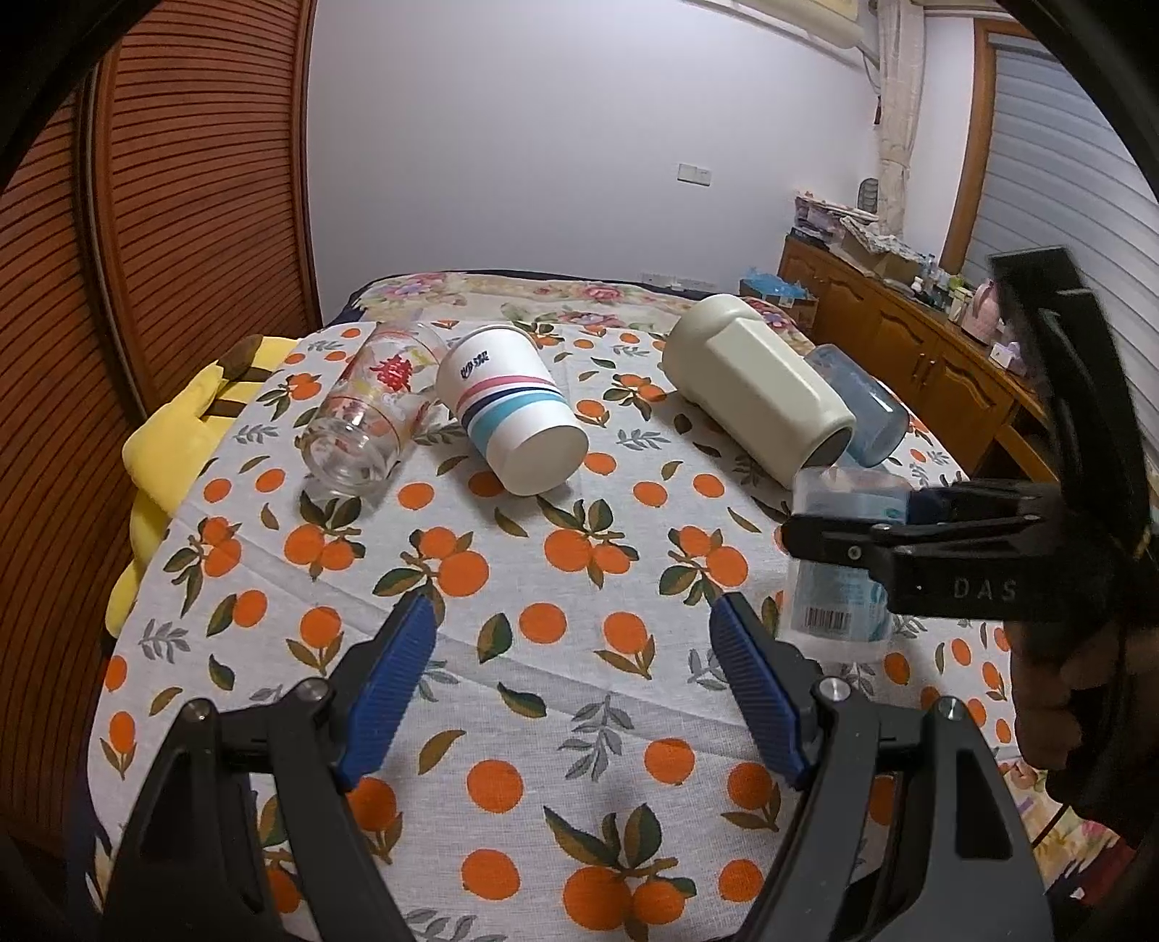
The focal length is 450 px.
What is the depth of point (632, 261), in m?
2.053
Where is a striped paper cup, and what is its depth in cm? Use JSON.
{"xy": [497, 384], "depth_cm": 22.9}
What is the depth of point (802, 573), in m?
0.163
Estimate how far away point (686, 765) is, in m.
0.146
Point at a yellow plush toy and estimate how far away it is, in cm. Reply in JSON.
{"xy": [207, 414], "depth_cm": 40.4}
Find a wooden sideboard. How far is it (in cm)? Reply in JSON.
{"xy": [919, 367], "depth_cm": 122.1}
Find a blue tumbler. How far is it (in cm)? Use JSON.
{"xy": [883, 420], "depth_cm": 28.4}
